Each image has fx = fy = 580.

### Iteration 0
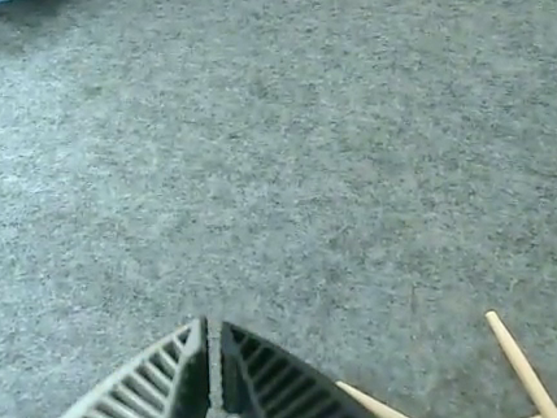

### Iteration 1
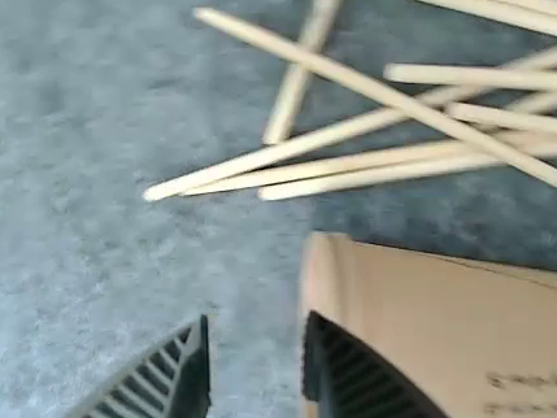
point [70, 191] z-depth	231 mm
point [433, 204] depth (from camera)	221 mm
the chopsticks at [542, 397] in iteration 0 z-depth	210 mm
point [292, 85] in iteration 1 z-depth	213 mm
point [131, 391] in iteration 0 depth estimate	103 mm
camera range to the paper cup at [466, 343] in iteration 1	170 mm
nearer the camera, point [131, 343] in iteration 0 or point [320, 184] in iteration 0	point [131, 343] in iteration 0
